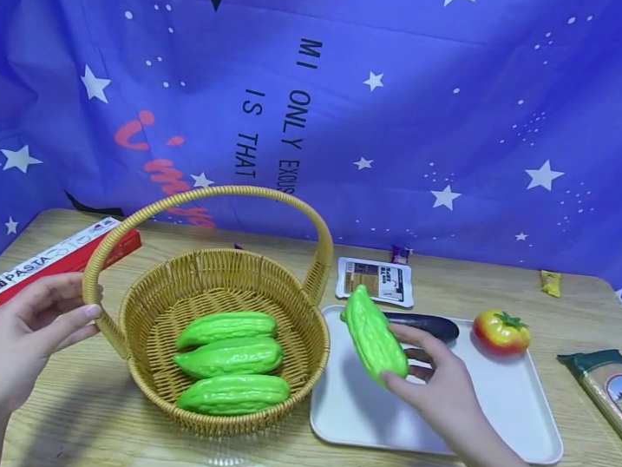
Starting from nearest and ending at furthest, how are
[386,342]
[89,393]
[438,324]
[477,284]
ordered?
[386,342] < [89,393] < [438,324] < [477,284]

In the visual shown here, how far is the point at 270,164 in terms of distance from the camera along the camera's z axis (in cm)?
58.0

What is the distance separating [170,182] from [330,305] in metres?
0.30

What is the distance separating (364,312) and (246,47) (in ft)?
1.19

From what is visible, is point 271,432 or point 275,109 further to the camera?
point 275,109

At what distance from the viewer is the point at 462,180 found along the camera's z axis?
62.8 cm

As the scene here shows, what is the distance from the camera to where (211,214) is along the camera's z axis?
2.332 feet

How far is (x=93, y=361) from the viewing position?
1.727 ft

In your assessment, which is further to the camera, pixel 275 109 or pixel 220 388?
pixel 275 109

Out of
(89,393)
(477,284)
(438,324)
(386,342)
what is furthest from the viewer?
(477,284)

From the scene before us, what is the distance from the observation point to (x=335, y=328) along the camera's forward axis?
586 mm

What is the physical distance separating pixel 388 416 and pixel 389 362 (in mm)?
129

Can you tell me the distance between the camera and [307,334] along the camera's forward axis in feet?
1.82

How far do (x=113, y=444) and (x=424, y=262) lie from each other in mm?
542

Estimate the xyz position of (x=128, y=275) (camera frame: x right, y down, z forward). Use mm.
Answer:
(-274, 70, 639)

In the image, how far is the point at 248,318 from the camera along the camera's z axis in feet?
1.76

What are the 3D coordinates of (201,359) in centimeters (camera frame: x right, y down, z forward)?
(-12.7, 16.2, 48.5)

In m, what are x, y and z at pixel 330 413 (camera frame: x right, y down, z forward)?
(0.024, 0.237, 0.490)

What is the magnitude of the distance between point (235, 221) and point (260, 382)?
13.26 inches

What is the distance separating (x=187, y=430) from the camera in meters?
0.46

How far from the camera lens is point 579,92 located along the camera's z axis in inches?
20.68

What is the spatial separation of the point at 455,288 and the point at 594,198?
251 millimetres

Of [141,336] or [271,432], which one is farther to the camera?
[141,336]
